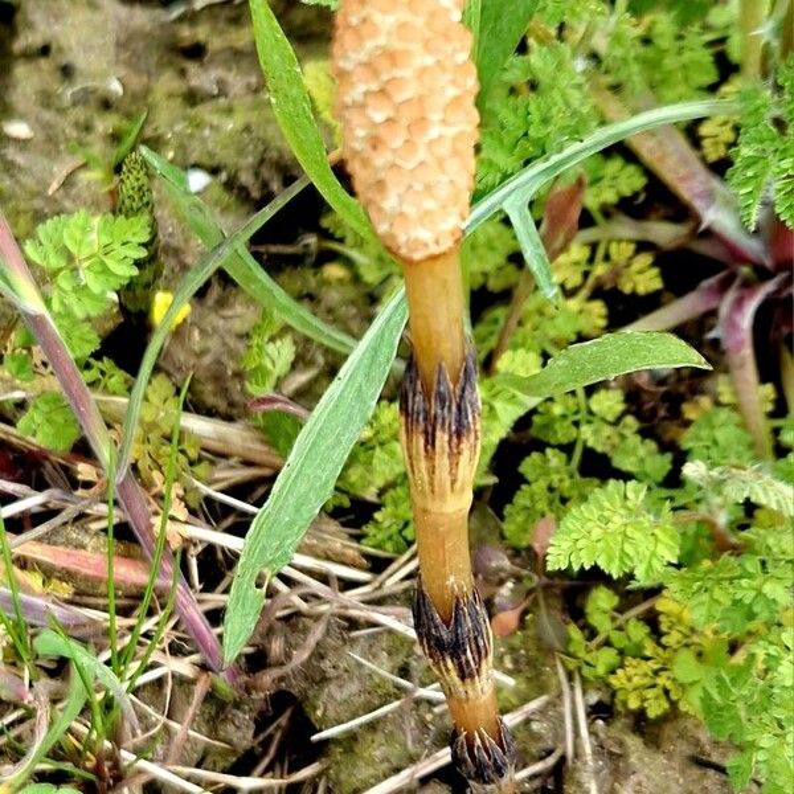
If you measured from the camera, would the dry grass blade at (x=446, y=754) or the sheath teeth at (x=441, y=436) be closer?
The sheath teeth
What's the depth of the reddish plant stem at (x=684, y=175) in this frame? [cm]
About 32.0 cm
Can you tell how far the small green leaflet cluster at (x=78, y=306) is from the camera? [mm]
About 269 mm
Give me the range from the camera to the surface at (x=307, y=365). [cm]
About 32.5 cm
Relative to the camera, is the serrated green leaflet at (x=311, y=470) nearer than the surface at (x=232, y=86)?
Yes
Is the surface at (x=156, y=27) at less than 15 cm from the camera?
No
